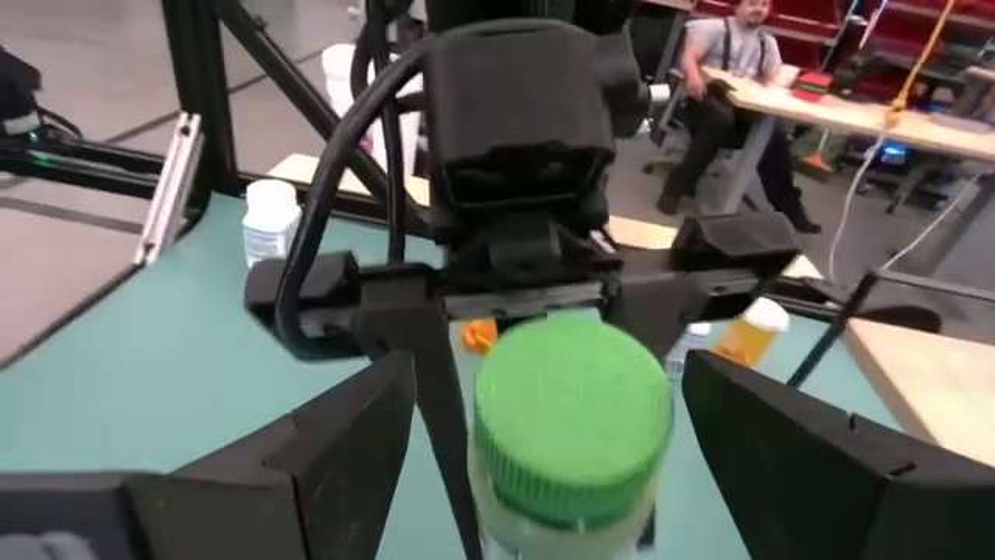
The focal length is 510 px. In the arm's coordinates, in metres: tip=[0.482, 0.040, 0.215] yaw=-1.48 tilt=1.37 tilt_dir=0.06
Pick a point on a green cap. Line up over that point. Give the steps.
Green cap: at (576, 405)
Where the gripper would land: (548, 367)
Gap right in the picture ≈ 0.003 m
Gap up in the picture ≈ -0.015 m
Picture right, in the arm's axes = (cos(yaw), sin(yaw)) = (cos(-1.48), sin(-1.48)) = (0.091, -0.996)
Picture up, in the arm's axes = (-sin(yaw), cos(yaw)) = (0.996, 0.091)
Move = gap right × picture right + gap up × picture up = 0.003 × (0.091, -0.996) + (-0.015) × (0.996, 0.091) = (-0.015, -0.004) m
Target = tip + move = (0.482, 0.040) + (-0.015, -0.004) = (0.467, 0.036) m
Distance to move = √((-0.015)² + (-0.004)²) = 0.016 m
Lined up before the move (within 0.02 m)? 0.016 < 0.02, so yes
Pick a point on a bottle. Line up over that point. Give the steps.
Bottle: at (271, 218)
Where the gripper would land: (548, 367)
Gap right in the picture ≈ -0.189 m
Gap up in the picture ≈ 0.310 m
Picture right, in the arm's axes = (cos(yaw), sin(yaw)) = (cos(-1.48), sin(-1.48)) = (0.091, -0.996)
Picture up, in the arm's axes = (-sin(yaw), cos(yaw)) = (0.996, 0.091)
Move = gap right × picture right + gap up × picture up = -0.189 × (0.091, -0.996) + 0.310 × (0.996, 0.091) = (0.292, 0.216) m
Target = tip + move = (0.482, 0.040) + (0.292, 0.216) = (0.774, 0.256) m
Distance to move = √(0.292² + 0.216²) = 0.363 m
Lined up before the move (within 0.02 m)? 0.363 ≥ 0.02, so no
